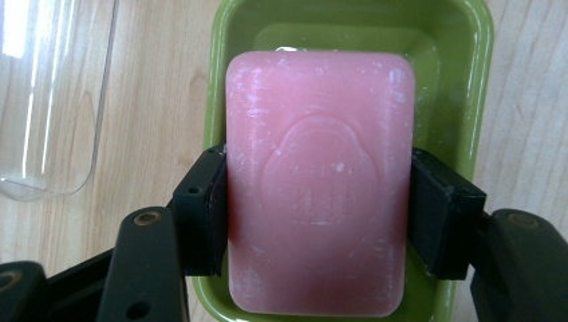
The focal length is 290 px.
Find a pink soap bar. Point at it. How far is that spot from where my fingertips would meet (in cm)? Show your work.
Where the fingertips would meet: at (308, 180), depth ~ 11.4 cm
Pink soap bar: at (320, 105), depth ~ 6.5 cm
Forward = object depth - fingertip depth = 6.5 - 11.4 = -4.9 cm
Right of the fingertips ~ -0.1 cm
Down from the fingertips ~ -2.0 cm
Total distance = sqrt(forward**2 + right**2 + down**2) = sqrt((-4.9)**2 + (-0.1)**2 + (-2.0)**2) = 5.3 cm
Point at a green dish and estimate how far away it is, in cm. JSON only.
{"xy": [437, 31], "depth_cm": 9.9}
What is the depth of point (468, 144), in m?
0.090
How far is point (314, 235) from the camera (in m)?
0.069
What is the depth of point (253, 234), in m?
0.070
